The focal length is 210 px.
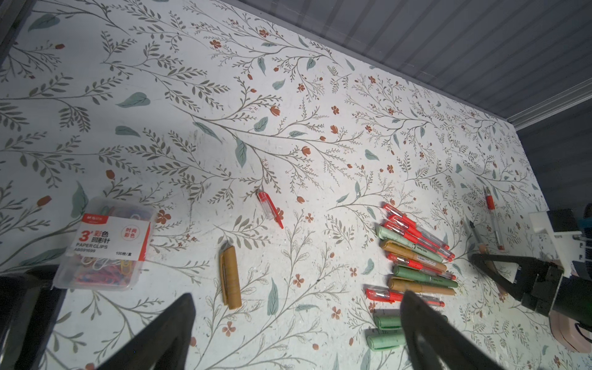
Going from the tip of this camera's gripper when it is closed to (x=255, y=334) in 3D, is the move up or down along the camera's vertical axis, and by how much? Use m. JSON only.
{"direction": "down", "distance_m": 0.096}

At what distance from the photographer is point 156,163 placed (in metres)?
0.230

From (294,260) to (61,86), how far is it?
0.308 meters

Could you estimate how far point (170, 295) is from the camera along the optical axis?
0.655 ft

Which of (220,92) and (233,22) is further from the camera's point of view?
(233,22)

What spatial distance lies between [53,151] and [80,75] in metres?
0.088

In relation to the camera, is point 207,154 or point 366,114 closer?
point 207,154

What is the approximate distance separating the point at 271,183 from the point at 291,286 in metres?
0.121

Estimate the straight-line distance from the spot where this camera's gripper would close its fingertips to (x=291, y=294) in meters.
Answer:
0.165

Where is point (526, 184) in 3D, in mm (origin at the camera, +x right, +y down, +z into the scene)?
(656, -1, 588)

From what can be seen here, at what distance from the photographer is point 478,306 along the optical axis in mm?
362

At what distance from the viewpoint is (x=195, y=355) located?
0.635ft

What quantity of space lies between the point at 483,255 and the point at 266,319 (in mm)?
396

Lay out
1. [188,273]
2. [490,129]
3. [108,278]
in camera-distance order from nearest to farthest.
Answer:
[108,278]
[188,273]
[490,129]

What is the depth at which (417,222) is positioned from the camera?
367 mm

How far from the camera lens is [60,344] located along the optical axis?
163 millimetres

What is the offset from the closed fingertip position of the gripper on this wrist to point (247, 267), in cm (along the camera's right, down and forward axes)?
(-5.4, 3.7, 13.9)

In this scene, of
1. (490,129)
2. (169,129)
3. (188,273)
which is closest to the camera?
(188,273)

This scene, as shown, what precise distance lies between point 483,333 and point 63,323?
0.550 m

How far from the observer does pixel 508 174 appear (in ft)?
1.846

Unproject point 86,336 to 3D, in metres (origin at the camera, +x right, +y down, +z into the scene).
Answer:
(-0.172, 0.117, 0.170)

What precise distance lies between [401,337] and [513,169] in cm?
61.5

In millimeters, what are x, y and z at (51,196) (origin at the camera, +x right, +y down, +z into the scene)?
(-222, 10, 187)

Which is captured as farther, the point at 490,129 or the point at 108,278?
the point at 490,129

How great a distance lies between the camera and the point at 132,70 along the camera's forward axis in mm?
250

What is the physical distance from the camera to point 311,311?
0.813 feet

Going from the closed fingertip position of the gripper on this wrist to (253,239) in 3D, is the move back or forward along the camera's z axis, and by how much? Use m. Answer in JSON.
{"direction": "forward", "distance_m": 0.151}
